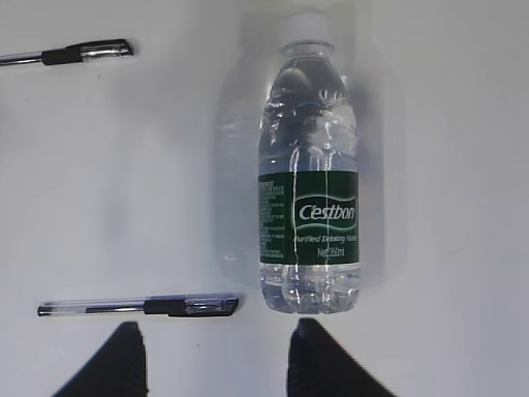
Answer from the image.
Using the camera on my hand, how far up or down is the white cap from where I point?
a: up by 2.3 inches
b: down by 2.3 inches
a: up by 2.3 inches

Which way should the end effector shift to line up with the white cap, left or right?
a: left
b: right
b: right

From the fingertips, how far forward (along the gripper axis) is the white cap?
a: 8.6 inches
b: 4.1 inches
a: 8.6 inches

